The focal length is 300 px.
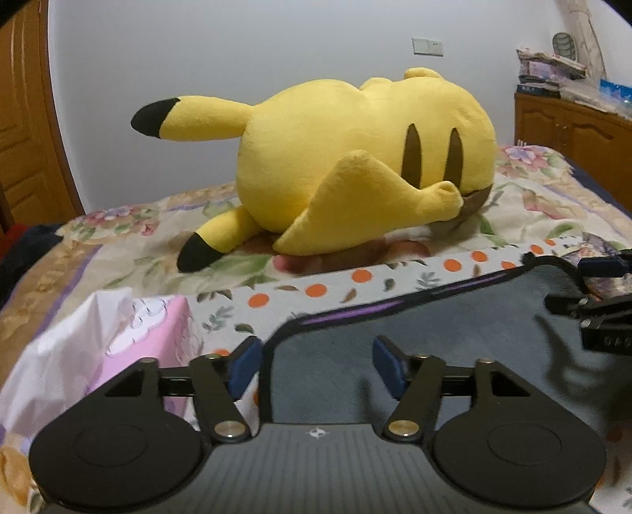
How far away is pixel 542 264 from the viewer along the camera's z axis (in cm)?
23.8

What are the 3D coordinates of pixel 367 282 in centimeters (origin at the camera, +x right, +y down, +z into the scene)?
(4.8, 0.8, 29.0)

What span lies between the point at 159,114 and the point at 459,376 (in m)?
0.404

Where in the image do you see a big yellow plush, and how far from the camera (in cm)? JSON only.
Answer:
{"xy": [356, 157], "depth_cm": 24.8}

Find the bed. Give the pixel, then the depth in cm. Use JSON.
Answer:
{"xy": [553, 205], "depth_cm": 44.1}

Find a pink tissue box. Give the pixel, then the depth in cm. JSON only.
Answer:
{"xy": [158, 324], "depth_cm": 17.9}

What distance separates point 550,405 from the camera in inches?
2.19

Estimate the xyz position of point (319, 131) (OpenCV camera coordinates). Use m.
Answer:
(0.000, -0.161, 0.307)

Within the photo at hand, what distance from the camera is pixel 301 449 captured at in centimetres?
5.4

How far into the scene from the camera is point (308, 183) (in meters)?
0.313

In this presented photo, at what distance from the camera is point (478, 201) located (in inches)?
14.37

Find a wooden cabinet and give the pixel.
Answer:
(576, 138)

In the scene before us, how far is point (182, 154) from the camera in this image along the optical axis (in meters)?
1.249

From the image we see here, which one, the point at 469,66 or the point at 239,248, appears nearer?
the point at 239,248

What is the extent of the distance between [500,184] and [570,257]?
1.152ft

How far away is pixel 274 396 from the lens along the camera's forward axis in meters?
0.177

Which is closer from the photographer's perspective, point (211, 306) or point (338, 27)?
point (211, 306)

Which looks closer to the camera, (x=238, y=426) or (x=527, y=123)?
(x=238, y=426)

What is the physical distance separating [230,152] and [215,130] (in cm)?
108.8

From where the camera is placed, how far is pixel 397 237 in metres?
0.384

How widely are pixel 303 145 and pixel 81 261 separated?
44.3cm
